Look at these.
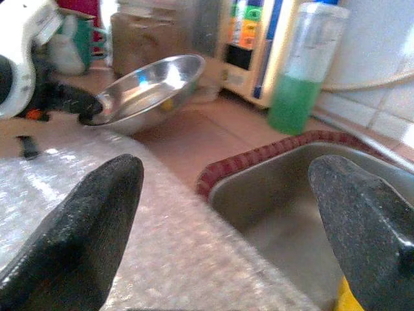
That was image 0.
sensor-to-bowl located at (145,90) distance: 0.357 metres.
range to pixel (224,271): 0.152 metres.
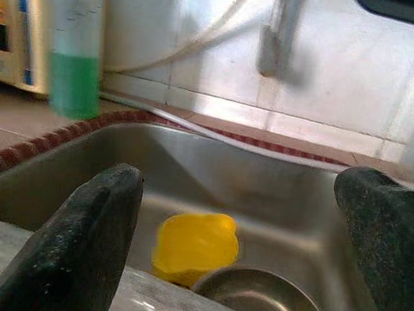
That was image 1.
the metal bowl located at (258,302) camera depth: 0.349 metres.
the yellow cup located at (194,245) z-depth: 0.382 metres.
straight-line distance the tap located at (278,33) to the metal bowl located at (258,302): 0.369 metres.
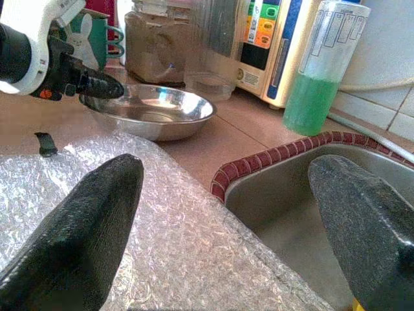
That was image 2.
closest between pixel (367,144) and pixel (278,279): Pixel (278,279).
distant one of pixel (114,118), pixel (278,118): Pixel (278,118).
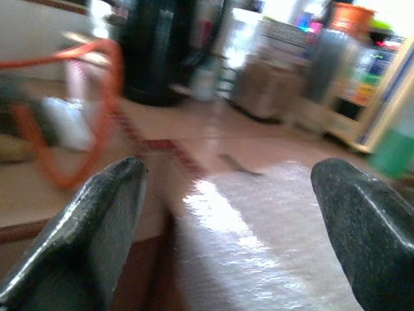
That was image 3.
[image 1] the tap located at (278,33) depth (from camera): 0.450 metres.
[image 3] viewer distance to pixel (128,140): 0.342 metres.
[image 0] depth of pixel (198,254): 0.159 metres.
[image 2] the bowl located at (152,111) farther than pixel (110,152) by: 0.128 metres.
